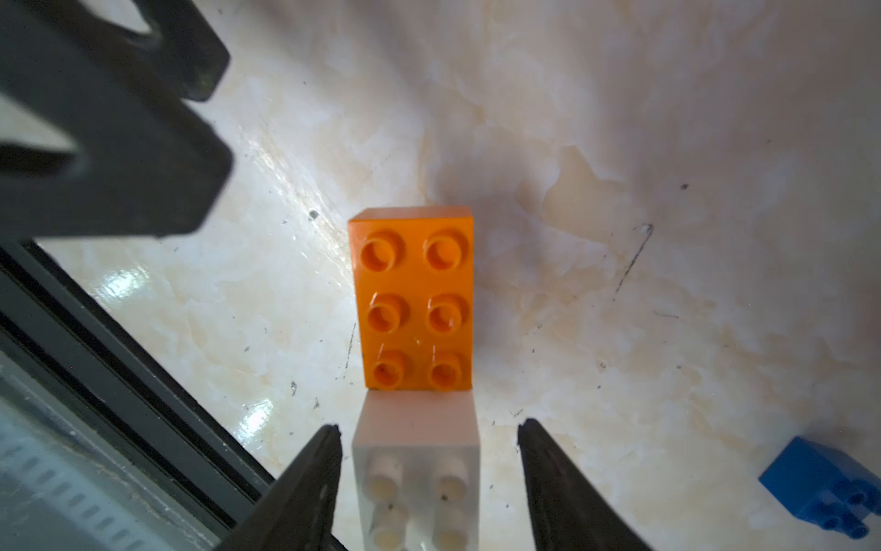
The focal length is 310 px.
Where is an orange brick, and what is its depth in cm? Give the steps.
Pixel: (411, 245)
Endpoints: (356, 298), (472, 298)
Apparent span = 472 - 356 = 116 px
True span ≈ 3.1 cm
Distance = focal length · true span / apparent span = 310 · 3.1 / 116 = 8.3 cm
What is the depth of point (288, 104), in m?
0.123
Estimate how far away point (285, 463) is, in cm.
17.7
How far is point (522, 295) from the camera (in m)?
0.143
